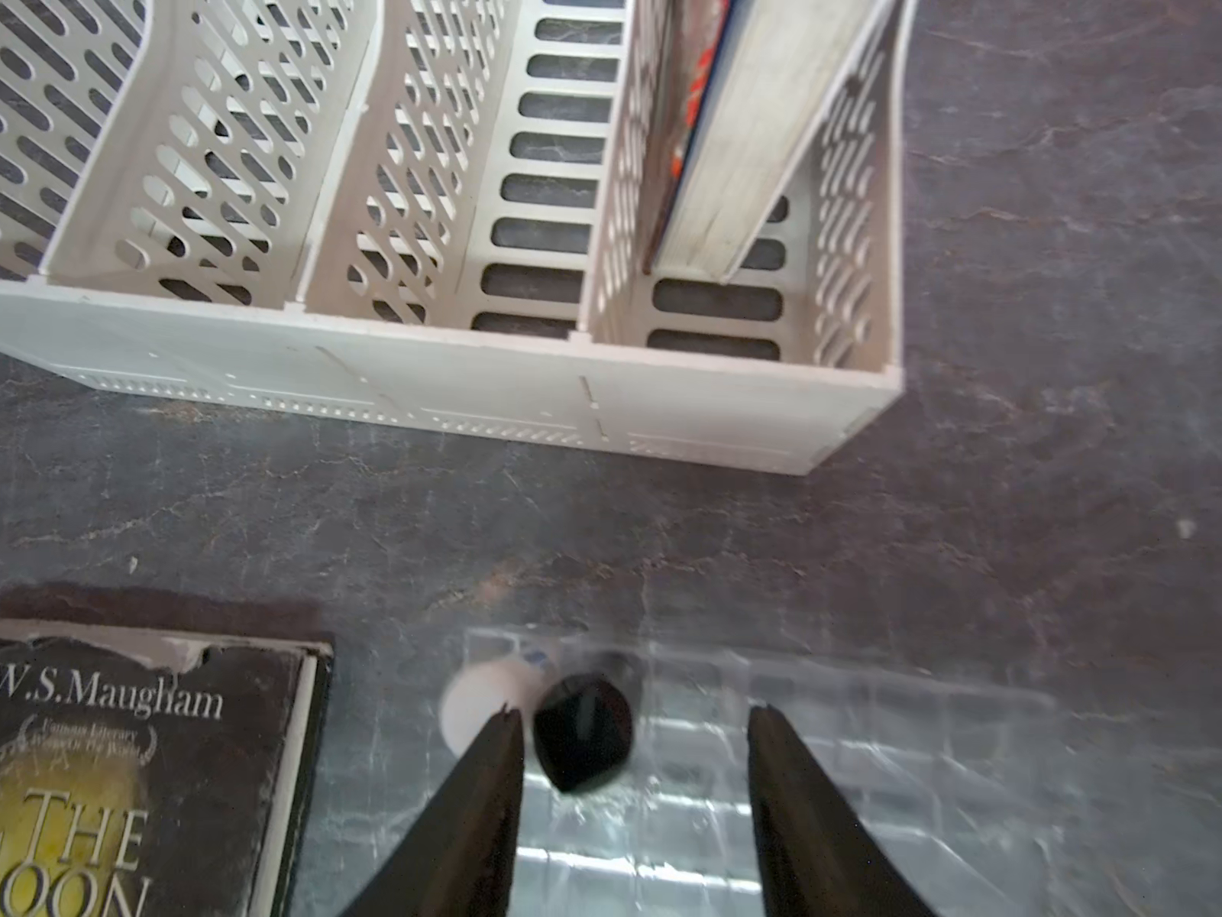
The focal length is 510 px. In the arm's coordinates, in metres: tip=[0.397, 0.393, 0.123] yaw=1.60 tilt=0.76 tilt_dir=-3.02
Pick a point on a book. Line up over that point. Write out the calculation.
Book: at (793, 46)
Where the gripper would land: (654, 678)
Error right in the picture: about 0.041 m
Error up in the picture: about 0.152 m
Picture right, in the arm's axes = (cos(yaw), sin(yaw)) = (cos(1.60), sin(1.60)) = (-0.029, 1.000)
Picture up, in the arm's axes = (-sin(yaw), cos(yaw)) = (-1.000, -0.029)
Move = error right * picture right + error up * picture up = 0.041 * (-0.029, 1.000) + 0.152 * (-1.000, -0.029) = (-0.153, 0.037) m
New position = tip + move = (0.397, 0.393) + (-0.153, 0.037) = (0.244, 0.430) m
Length of the move = sqrt((-0.153)^2 + 0.037^2) = 0.157 m
Lined up before the move (within 0.02 m)? 0.157 >= 0.02, so no
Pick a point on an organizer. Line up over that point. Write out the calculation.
Organizer: at (289, 205)
Where the gripper would land: (654, 678)
Error right in the picture: about -0.164 m
Error up in the picture: about 0.187 m
Picture right, in the arm's axes = (cos(yaw), sin(yaw)) = (cos(1.60), sin(1.60)) = (-0.029, 1.000)
Picture up, in the arm's axes = (-sin(yaw), cos(yaw)) = (-1.000, -0.029)
Move = error right * picture right + error up * picture up = -0.164 * (-0.029, 1.000) + 0.187 * (-1.000, -0.029) = (-0.182, -0.169) m
New position = tip + move = (0.397, 0.393) + (-0.182, -0.169) = (0.215, 0.224) m
Length of the move = sqrt((-0.182)^2 + (-0.169)^2) = 0.248 m
Lined up before the move (within 0.02 m)? 0.248 >= 0.02, so no
